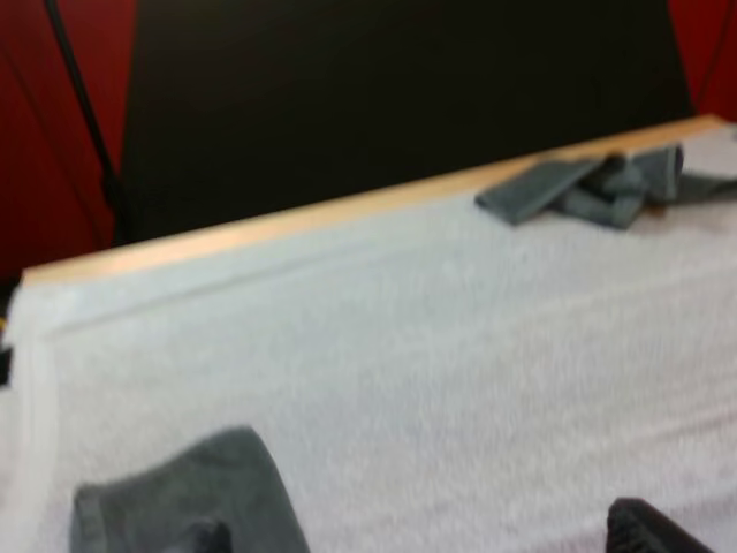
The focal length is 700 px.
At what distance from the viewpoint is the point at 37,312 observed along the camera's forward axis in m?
0.691

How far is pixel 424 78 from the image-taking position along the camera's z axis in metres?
1.327

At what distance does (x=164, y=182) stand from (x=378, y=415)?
0.899 metres

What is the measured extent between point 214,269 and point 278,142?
2.122 ft

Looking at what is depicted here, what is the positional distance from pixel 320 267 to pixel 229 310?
0.327ft

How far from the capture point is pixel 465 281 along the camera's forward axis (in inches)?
26.08

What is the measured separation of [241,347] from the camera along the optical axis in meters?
0.620

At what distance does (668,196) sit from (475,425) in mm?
369

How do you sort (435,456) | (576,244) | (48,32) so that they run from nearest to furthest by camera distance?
(435,456), (576,244), (48,32)

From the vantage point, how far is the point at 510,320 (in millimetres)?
615

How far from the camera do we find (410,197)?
31.41 inches

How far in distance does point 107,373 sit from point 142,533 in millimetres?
185

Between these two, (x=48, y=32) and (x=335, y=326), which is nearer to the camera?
(x=335, y=326)

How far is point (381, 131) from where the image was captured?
4.454 ft

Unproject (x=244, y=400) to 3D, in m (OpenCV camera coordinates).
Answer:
(-0.111, 0.090, 0.570)

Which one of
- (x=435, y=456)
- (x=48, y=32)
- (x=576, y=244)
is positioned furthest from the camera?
(x=48, y=32)

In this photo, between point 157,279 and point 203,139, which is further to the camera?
point 203,139

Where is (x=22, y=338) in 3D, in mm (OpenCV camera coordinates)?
(-336, 46, 663)

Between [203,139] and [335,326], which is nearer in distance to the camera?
[335,326]

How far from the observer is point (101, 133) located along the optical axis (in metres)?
1.225

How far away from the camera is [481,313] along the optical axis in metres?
0.626

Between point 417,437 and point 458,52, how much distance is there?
97.5 centimetres

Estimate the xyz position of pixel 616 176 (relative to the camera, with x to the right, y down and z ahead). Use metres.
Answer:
(0.252, -0.120, 0.756)
